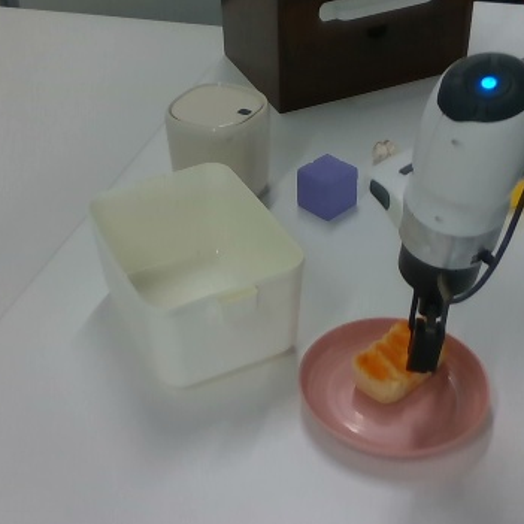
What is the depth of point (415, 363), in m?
0.866
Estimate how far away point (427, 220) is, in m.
0.754
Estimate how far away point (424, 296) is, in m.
0.840
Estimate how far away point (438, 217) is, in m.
0.745
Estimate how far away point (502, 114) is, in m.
0.658
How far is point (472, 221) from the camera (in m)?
0.739
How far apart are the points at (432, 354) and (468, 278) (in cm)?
8.3
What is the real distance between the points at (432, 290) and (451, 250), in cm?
7.3
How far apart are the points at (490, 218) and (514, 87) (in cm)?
12.1
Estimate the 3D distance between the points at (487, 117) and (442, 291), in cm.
21.7
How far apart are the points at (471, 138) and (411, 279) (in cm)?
20.3
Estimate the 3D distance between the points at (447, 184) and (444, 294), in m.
0.158
